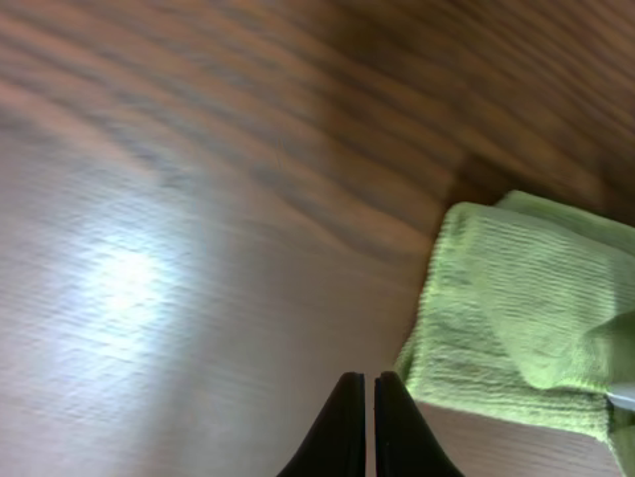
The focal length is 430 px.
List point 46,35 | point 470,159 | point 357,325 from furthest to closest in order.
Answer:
point 357,325, point 470,159, point 46,35

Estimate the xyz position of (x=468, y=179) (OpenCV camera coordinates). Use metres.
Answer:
(0.064, -0.025, 0.177)

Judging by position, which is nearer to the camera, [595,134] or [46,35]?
[46,35]

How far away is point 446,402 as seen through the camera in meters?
0.193

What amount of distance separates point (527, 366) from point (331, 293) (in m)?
0.091

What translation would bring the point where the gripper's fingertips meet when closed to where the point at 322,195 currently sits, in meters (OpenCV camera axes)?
(-0.007, -0.051, 0.079)

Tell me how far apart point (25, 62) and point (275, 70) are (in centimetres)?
8.0

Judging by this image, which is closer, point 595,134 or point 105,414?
point 595,134

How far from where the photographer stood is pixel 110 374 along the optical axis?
19.0 centimetres

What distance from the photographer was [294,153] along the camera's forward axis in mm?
167

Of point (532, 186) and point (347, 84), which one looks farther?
point (532, 186)

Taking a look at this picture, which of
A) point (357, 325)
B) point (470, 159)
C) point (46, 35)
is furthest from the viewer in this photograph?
point (357, 325)

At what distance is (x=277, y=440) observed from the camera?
0.692 feet

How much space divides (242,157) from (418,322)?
10.5cm

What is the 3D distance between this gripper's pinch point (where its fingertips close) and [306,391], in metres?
0.116

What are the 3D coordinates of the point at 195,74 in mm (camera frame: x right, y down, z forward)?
(-42, -57, 155)

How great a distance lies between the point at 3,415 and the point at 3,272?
0.065 m

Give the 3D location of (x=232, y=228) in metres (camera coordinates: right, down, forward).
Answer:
(-0.033, -0.004, 0.174)

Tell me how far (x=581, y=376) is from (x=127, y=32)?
0.219 m

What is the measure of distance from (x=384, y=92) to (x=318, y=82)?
2.5cm

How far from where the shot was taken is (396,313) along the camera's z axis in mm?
194

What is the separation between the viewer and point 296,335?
0.193 meters

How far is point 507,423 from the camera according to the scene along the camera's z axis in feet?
0.736

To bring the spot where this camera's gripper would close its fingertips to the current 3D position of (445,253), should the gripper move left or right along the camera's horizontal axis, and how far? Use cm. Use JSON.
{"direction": "right", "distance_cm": 4.5}

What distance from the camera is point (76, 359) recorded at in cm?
18.6

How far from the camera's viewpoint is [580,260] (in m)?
0.159

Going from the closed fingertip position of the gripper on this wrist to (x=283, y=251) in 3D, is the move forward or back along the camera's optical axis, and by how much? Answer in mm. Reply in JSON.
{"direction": "forward", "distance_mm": 85}
